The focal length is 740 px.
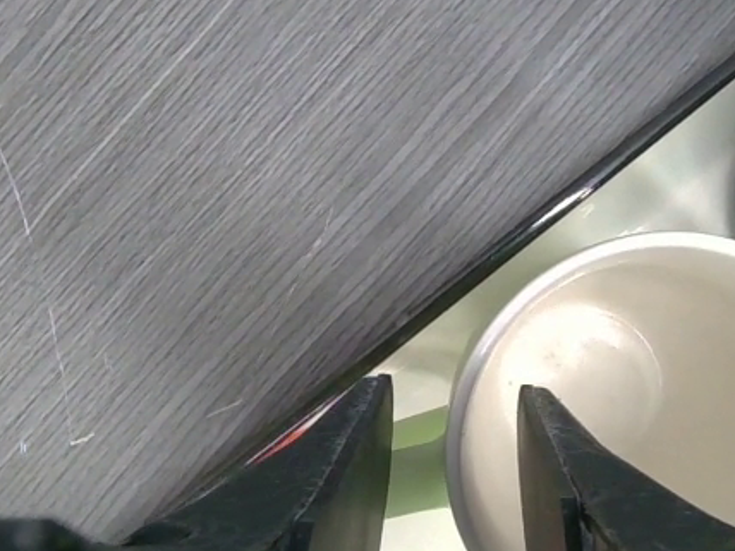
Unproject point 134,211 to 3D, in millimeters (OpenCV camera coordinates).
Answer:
(-73, -20, 249)

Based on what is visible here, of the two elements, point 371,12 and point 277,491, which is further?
point 371,12

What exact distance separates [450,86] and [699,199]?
87mm

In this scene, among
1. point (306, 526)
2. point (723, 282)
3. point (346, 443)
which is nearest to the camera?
point (306, 526)

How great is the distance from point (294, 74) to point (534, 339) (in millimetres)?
116

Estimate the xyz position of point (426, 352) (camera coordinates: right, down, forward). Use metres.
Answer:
(0.019, 0.024, 0.228)

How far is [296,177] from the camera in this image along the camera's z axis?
0.243 meters

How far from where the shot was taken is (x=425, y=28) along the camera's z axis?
0.239 metres

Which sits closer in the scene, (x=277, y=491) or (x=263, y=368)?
(x=277, y=491)

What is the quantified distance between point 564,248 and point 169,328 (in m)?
0.128

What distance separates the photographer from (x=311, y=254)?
0.242 metres

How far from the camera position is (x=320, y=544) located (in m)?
0.078

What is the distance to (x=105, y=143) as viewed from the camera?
0.821ft

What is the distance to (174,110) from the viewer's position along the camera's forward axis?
248mm

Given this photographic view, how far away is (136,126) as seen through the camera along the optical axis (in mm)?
249

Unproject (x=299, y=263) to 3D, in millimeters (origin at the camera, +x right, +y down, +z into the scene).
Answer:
(-21, -3, 242)

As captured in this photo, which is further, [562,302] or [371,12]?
[371,12]

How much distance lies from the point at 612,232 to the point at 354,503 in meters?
0.155

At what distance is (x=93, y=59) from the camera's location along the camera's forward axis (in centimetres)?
25.1

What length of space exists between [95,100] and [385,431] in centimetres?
16.8

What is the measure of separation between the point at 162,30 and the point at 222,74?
2.4 centimetres

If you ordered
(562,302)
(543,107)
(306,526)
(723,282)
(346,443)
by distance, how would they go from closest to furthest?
(306,526)
(346,443)
(723,282)
(562,302)
(543,107)

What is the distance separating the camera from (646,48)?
0.231 m
